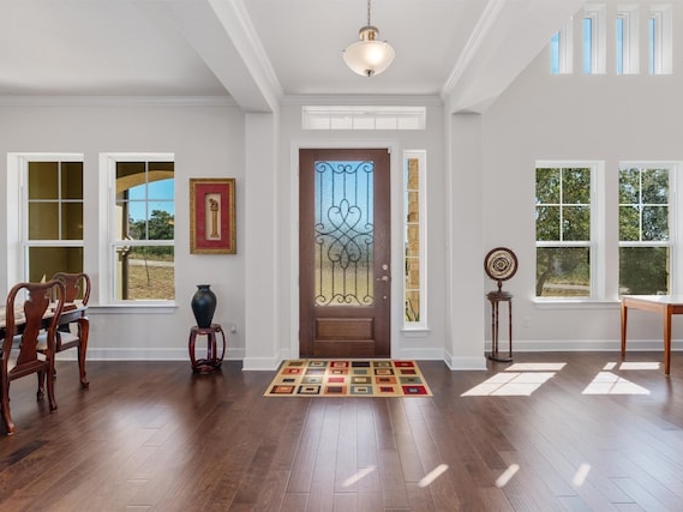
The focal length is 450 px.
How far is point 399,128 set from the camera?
17.1 feet

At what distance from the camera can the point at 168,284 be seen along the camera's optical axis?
535cm

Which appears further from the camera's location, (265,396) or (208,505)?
(265,396)

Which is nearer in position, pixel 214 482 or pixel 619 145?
pixel 214 482

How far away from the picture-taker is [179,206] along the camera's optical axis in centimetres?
520

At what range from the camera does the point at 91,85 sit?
487cm

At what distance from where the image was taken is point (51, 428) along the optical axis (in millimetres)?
3178

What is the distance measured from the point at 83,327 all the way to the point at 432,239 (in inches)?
141

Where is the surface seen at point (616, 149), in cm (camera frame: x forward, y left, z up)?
(523, -326, 127)

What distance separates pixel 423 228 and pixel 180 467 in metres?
3.54

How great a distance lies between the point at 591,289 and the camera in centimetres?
540

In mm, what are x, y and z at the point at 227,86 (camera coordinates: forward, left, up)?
(4055, 1014, 1509)

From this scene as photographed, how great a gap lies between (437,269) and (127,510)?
3.71 meters

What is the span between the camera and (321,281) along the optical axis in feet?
16.7

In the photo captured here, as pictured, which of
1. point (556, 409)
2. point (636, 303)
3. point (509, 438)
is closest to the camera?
point (509, 438)

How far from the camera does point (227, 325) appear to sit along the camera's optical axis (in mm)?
5140

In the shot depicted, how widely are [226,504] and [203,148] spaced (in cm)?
397

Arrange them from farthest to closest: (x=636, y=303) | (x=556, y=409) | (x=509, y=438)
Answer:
1. (x=636, y=303)
2. (x=556, y=409)
3. (x=509, y=438)

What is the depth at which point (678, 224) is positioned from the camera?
17.4 ft

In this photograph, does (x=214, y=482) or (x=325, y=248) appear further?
(x=325, y=248)

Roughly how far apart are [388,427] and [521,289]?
9.71ft

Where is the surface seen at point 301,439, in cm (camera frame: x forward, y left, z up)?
(292, 25, -118)

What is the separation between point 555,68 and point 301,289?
13.0 ft
